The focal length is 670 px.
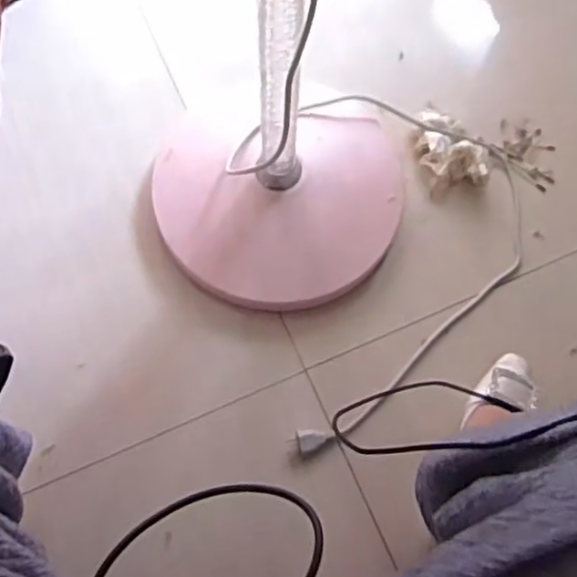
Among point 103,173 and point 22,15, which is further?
point 22,15

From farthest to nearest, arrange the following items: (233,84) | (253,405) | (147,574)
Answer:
(233,84)
(253,405)
(147,574)

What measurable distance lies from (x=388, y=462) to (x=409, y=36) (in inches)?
25.41

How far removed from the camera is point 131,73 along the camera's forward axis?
101.4cm

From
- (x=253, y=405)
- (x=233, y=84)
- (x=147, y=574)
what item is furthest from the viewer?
(x=233, y=84)

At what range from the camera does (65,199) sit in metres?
0.924

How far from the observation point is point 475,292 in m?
0.916

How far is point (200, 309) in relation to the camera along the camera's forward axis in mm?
877

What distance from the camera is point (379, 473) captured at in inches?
31.97

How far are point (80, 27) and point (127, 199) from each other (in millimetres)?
339

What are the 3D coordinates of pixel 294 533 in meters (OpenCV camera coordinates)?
(0.008, 0.292, 0.810)

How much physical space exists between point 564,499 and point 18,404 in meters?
0.670

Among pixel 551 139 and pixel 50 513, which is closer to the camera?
pixel 50 513

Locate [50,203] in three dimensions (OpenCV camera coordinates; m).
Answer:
(-0.326, -0.116, 0.921)

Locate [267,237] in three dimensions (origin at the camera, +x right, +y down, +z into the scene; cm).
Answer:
(-2.7, -6.5, 85.6)

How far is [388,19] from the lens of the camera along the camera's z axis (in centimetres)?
103.1

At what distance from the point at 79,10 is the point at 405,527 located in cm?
90.6

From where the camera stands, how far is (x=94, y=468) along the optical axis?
83.1 cm

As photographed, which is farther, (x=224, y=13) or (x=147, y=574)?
(x=224, y=13)

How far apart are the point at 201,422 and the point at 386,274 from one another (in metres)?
0.307

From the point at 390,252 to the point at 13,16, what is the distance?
27.88 inches

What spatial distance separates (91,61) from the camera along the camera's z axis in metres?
1.028

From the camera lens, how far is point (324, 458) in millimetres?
831
